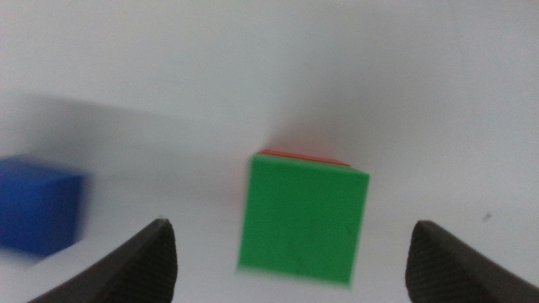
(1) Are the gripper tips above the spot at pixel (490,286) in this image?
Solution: Yes.
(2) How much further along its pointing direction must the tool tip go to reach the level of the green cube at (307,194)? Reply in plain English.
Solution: Measured along the approach axis, the fingertips are short of the green cube at (307,194) by 4.9 cm.
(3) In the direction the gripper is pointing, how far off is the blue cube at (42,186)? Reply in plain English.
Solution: Ignoring sideways offset, the blue cube at (42,186) is ahead of the fingertips along the approach axis by 9.6 cm.
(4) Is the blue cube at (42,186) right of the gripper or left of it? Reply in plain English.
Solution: The blue cube at (42,186) is positioned to the gripper's left.
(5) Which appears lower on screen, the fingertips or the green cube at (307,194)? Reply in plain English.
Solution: The fingertips are lower in the photo.
